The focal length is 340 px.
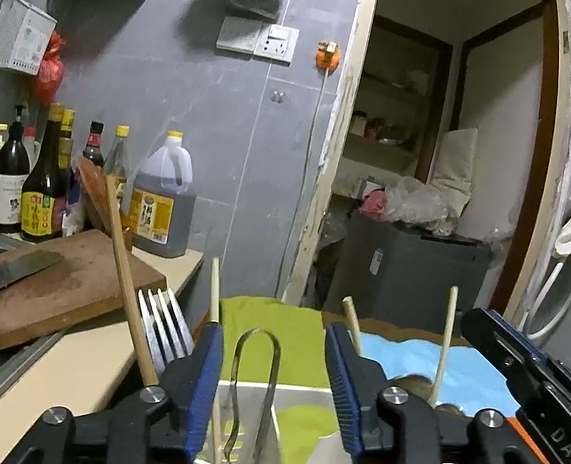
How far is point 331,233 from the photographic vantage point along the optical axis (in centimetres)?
198.2

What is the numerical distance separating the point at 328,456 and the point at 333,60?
710 mm

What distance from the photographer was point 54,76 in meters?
0.574

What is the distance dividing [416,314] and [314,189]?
0.769 m

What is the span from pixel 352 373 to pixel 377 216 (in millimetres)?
1339

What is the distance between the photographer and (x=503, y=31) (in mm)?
1243

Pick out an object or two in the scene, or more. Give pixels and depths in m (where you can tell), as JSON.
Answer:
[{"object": "wooden stick", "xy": [128, 282]}, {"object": "doorway", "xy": [444, 140], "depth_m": 1.716}, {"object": "fork", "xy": [163, 325]}, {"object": "wire-loop utensil", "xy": [256, 385]}, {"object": "cutting board", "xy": [25, 292], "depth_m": 0.318}]

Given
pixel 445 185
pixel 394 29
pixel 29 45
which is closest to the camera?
pixel 29 45

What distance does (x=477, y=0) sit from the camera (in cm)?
130.1

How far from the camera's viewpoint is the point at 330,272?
1.739 metres

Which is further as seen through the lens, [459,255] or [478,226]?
[478,226]

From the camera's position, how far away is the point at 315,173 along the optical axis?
28.83 inches

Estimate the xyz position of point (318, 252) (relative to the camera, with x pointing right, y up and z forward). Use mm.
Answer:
(188, -116, 1872)

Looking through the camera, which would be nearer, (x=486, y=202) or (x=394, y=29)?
(x=486, y=202)

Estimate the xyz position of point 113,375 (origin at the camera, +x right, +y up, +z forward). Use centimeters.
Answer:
(-17.3, -14.4, 28.3)

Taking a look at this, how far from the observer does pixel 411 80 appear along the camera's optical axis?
1.890 metres

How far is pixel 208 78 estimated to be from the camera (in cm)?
67.0

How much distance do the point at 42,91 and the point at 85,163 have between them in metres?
0.288
